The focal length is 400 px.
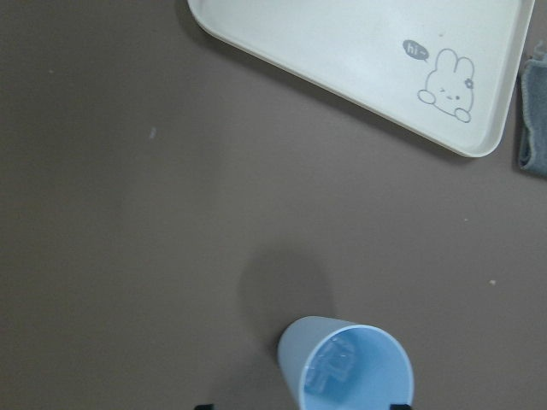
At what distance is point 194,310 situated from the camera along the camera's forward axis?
301mm

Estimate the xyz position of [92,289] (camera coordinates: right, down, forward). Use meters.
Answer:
(-0.129, 0.058, 0.283)

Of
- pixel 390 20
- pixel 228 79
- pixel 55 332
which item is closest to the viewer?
pixel 55 332

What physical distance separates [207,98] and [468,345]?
318mm

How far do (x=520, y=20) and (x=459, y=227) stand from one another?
0.228 meters

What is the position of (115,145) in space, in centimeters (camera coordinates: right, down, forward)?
(-11.7, -4.6, 29.4)

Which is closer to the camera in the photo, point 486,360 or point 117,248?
point 117,248

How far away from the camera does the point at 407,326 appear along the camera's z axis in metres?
0.348

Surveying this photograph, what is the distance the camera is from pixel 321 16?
1.131ft

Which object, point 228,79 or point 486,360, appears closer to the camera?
point 228,79

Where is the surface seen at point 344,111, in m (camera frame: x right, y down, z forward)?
(0.062, -0.084, 0.346)

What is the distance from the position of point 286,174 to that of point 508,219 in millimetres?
229

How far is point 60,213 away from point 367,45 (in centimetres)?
28.7

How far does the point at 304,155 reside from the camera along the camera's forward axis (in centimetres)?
33.4

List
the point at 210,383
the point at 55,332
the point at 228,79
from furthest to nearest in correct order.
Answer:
the point at 228,79 → the point at 210,383 → the point at 55,332

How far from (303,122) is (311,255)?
0.112m

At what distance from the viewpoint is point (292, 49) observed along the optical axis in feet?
1.098

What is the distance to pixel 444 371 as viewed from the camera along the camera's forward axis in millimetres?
355

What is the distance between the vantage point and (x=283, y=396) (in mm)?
314

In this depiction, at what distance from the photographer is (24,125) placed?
27.8cm

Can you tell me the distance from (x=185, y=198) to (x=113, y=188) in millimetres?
53

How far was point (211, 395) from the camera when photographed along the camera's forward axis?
300mm

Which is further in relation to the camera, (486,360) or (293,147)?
(486,360)
